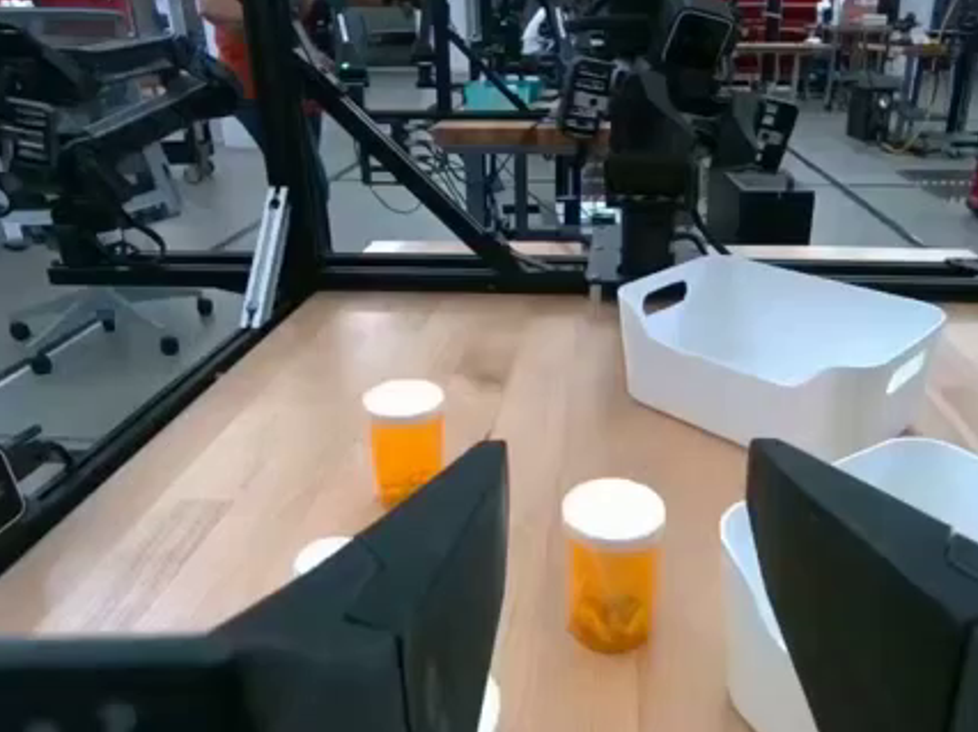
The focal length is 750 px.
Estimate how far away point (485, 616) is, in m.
0.089
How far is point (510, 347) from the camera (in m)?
0.655
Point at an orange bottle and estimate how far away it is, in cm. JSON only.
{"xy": [611, 563], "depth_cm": 31.5}
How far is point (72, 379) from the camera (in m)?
2.201
